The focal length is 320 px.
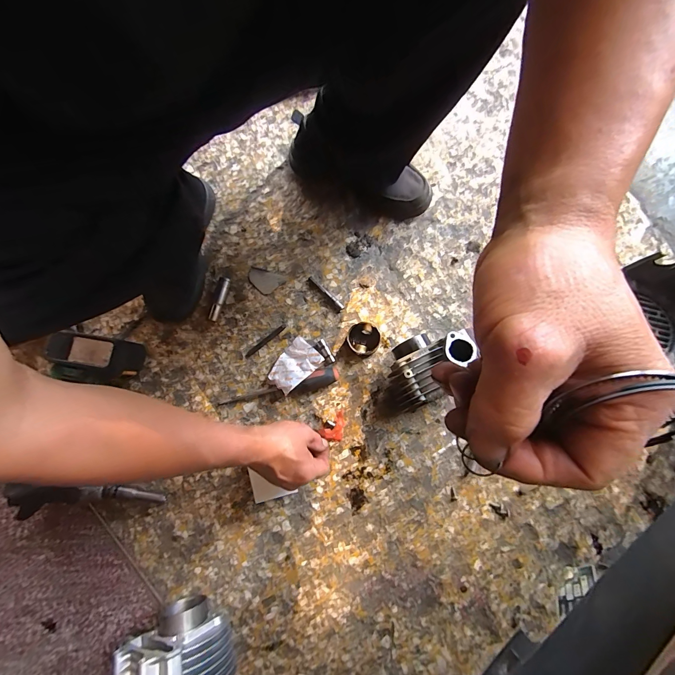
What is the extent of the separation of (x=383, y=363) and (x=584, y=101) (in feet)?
1.385

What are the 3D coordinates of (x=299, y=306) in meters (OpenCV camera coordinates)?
(-0.065, -0.053, 0.551)

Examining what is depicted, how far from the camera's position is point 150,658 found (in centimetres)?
34.9

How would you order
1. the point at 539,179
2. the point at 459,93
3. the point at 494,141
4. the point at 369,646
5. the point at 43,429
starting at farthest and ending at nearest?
the point at 494,141, the point at 369,646, the point at 459,93, the point at 43,429, the point at 539,179

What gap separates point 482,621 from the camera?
1.507ft

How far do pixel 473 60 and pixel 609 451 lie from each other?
0.345 meters

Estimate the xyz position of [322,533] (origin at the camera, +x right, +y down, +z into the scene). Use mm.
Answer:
(-23, 295, 485)

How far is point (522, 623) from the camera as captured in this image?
0.453 metres

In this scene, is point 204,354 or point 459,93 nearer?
point 459,93

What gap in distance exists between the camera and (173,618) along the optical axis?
16.24 inches

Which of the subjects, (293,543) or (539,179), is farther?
(293,543)

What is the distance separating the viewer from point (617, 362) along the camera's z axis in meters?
0.116

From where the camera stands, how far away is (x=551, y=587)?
463 mm

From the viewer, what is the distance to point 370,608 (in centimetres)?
46.7

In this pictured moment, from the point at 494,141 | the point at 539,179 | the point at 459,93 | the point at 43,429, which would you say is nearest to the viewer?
the point at 539,179

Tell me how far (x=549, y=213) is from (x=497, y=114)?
0.628 m

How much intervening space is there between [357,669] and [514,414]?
1.792ft

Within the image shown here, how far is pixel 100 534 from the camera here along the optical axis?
490 mm

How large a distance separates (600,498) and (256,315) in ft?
1.989

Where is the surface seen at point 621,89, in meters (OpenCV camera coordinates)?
(0.111, -0.097, 0.126)

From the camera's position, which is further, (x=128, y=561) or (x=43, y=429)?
(x=128, y=561)

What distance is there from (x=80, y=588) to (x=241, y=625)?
0.247 m

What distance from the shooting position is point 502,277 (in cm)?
13.1
